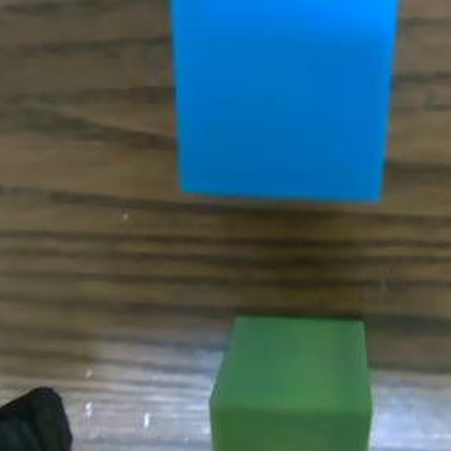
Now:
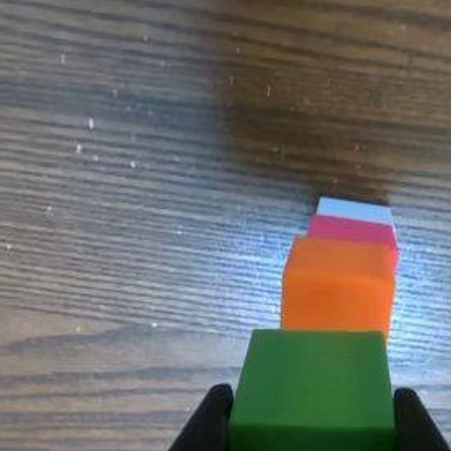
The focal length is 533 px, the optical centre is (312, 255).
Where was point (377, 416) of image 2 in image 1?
on the gripper
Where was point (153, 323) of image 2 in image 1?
out of view
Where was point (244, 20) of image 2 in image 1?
[87, 333]
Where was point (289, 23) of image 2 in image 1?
[160, 333]
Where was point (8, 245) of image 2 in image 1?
out of view
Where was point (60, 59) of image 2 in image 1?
out of view
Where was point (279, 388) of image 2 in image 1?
on the gripper
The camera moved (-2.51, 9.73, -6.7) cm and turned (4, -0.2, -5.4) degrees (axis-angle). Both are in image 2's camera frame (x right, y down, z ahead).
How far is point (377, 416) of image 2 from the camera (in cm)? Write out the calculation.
Same point in image 1: it moves with the camera, so can't triangulate
Estimated depth ≈ 8.4 cm
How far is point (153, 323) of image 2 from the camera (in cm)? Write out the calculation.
Same point in image 1: out of view, so can't triangulate
Estimated depth ≈ 21.6 cm
